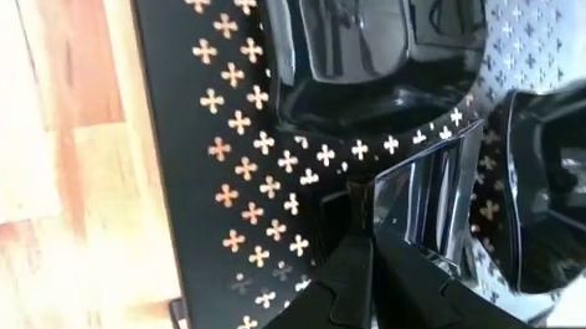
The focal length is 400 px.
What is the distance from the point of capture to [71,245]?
25.9 cm

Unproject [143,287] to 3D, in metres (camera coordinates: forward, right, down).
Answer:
(0.278, -0.099, 0.082)

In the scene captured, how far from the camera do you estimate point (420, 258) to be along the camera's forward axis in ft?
0.266

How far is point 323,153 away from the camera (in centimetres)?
15.5

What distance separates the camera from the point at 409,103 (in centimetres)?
14.4

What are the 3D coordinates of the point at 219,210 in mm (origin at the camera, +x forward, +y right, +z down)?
(139, -24, 16)

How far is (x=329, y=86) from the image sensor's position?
0.464 ft

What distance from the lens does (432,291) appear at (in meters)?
0.066

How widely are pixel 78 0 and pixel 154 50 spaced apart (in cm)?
16.4

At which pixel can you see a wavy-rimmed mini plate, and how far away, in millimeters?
[380, 25], 148 millimeters

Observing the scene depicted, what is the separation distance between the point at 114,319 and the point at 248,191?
186 millimetres

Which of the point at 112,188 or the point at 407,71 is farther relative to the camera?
the point at 112,188

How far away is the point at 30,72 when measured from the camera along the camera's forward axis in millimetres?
247

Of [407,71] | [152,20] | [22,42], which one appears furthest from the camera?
[22,42]

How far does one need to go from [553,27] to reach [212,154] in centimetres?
19.6

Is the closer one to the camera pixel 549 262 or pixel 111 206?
pixel 549 262

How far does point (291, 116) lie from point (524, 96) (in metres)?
0.120

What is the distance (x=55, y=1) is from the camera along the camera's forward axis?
0.823 feet
